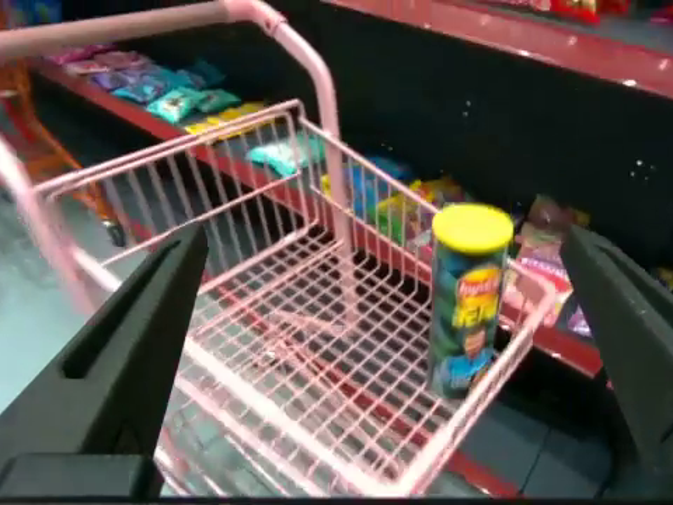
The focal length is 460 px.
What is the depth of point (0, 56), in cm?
45.4
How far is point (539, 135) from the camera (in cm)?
88.8
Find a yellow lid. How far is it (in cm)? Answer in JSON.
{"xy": [473, 229], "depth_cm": 40.9}
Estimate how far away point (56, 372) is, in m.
0.079
